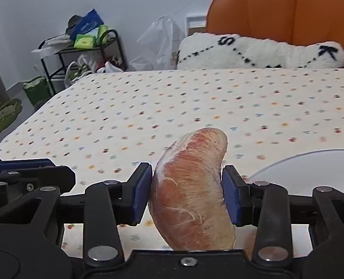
**The peeled pink-orange citrus segment @ x=190, y=194 closer than 8 cm to the lens?
1. Yes
2. No**
2

**Does the spot at x=238, y=211 lie farther from the camera than the spot at x=258, y=83?
1. No
2. Yes**
1

**What's the as-the-crow-flies distance from the spot at x=238, y=211 to the peeled pink-orange citrus segment @ x=190, y=194?**
2.8 cm.

**What distance is the spot at x=158, y=136 from the camera at?
1. 36.2 cm
2. 54.5 cm**
1

